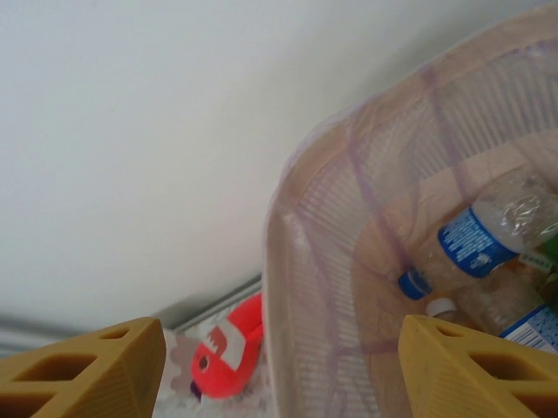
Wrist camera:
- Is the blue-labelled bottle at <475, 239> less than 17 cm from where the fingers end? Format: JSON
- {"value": false}
